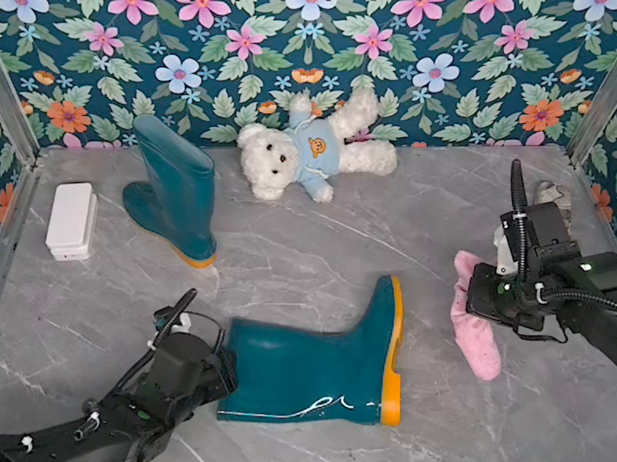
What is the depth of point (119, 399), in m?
0.68
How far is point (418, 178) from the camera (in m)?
1.18
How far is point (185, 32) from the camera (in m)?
1.05
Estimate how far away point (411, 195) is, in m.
1.14
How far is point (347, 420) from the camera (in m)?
0.85
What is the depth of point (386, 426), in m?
0.86
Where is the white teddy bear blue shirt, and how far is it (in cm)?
(315, 147), 112.3 cm
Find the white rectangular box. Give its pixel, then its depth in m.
(71, 222), 1.049 m
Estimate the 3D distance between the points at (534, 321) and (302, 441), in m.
0.37
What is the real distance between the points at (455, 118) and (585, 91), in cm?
25.4
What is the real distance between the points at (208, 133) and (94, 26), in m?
0.32
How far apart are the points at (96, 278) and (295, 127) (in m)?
0.47
